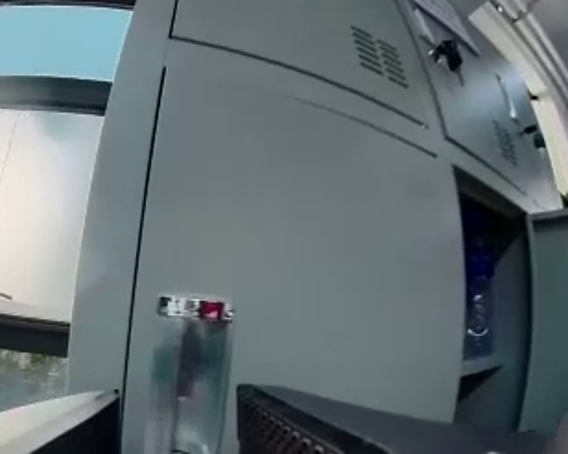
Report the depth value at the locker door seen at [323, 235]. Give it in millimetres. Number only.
188
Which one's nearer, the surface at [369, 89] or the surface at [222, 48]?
surface at [222, 48]
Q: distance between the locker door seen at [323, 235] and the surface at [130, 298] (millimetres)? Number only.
125
